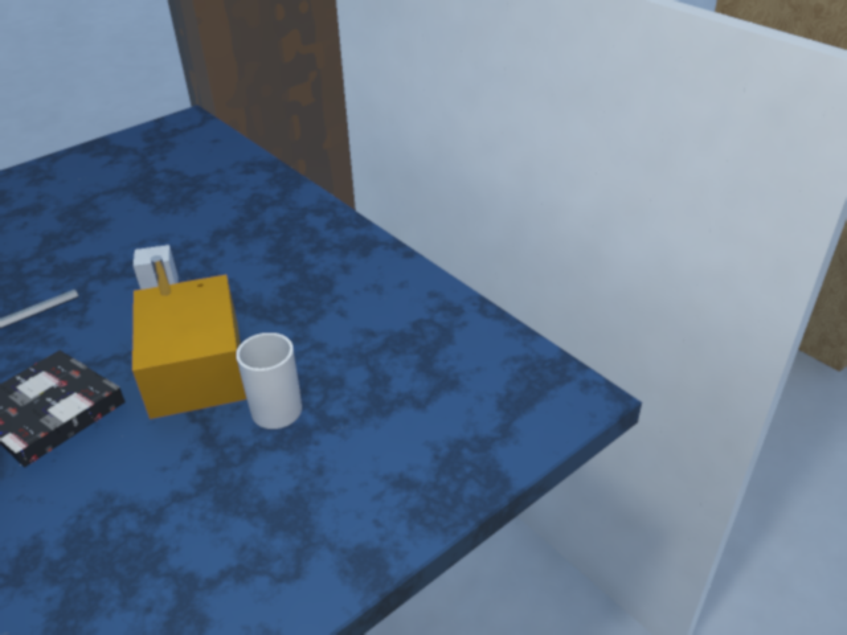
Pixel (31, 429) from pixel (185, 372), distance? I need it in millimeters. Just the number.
135

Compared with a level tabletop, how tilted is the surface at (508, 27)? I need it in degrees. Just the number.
90

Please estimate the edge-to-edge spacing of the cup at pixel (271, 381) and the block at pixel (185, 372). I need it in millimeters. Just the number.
8

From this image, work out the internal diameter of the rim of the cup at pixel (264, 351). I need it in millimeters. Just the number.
41

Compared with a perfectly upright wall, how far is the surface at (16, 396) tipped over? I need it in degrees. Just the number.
80

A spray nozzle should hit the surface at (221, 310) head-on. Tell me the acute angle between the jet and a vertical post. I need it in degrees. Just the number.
0

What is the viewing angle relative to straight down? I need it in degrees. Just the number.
50

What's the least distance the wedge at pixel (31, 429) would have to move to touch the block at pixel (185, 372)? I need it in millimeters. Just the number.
20

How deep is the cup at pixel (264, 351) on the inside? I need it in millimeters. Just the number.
66

